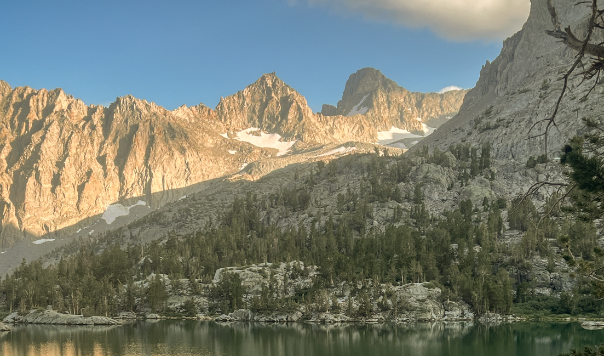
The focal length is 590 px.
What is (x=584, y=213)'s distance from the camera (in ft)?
42.7

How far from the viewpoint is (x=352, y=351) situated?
74.5 m

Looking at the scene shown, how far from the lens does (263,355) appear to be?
71.7 metres

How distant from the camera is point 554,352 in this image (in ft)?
240

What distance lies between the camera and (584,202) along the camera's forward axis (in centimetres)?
1276
